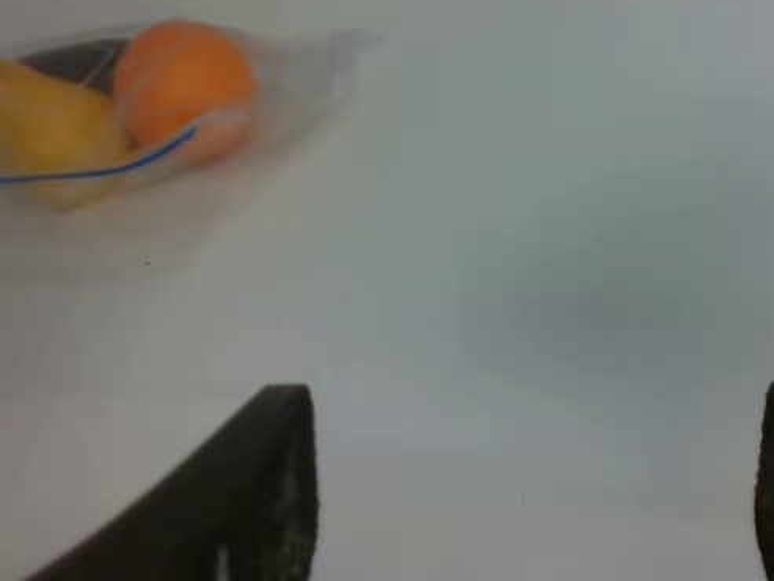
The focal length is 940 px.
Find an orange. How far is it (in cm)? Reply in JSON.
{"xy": [182, 69], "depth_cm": 50.6}
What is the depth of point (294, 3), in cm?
64.3
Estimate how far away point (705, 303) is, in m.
0.43
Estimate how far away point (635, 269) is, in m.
0.45
